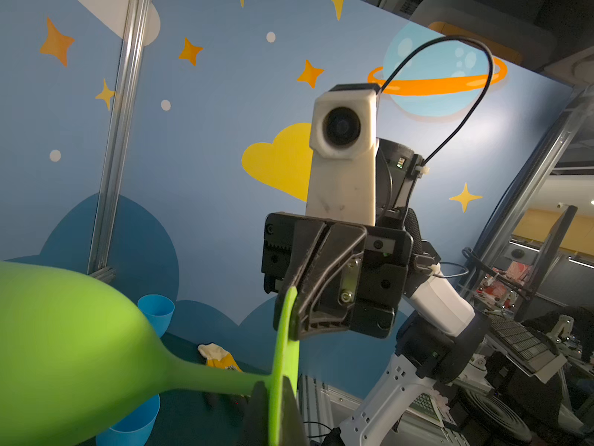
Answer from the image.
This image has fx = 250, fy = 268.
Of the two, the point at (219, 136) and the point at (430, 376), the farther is the point at (219, 136).
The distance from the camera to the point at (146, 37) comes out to 60 cm.
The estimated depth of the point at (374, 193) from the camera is 18 cm.
